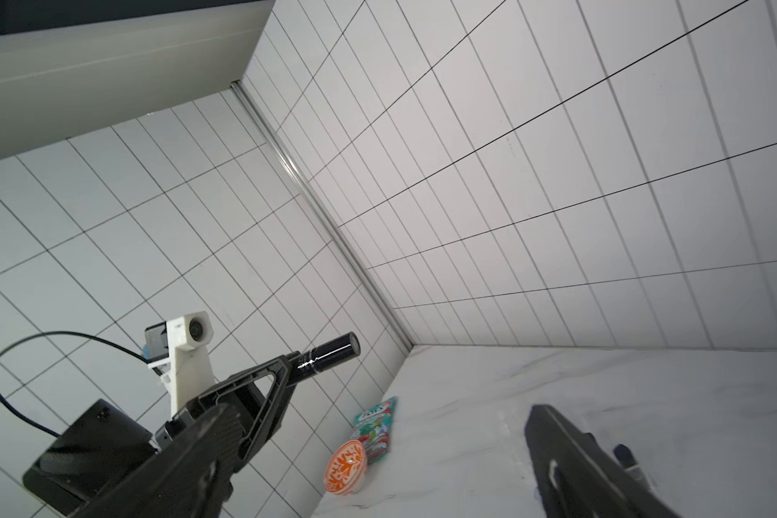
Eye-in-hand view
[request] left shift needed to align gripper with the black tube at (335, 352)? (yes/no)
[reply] Yes.
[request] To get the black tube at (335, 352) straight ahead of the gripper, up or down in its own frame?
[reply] Down.
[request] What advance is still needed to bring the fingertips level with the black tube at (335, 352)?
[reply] Approx. 13.8 cm.
